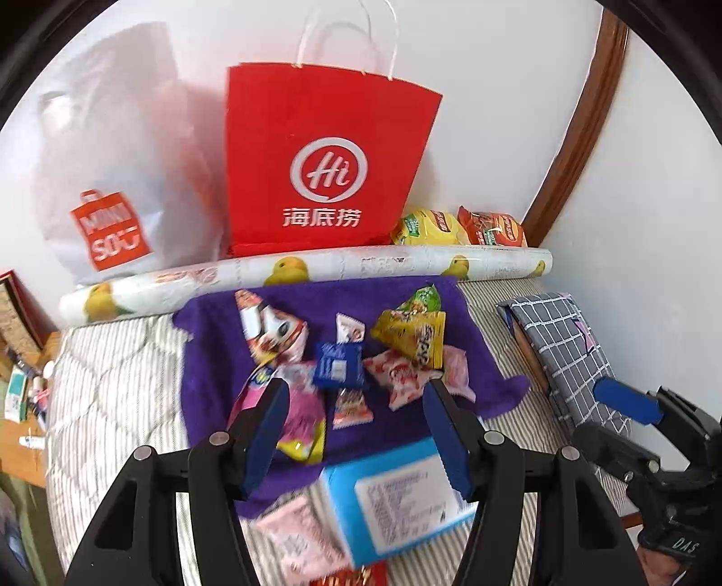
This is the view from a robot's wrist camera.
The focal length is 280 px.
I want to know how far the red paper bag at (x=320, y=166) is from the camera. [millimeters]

Its depth is about 267 mm.

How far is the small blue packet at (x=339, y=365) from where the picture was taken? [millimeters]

Somewhere near 258 mm.

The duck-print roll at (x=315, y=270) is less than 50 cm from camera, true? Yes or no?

yes

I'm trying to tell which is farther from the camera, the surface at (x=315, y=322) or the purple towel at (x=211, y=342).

The surface at (x=315, y=322) is further away.

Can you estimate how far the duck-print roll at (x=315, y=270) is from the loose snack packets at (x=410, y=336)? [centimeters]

That's roughly 13.2 cm.

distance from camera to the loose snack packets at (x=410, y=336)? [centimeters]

28.4 cm, roughly.

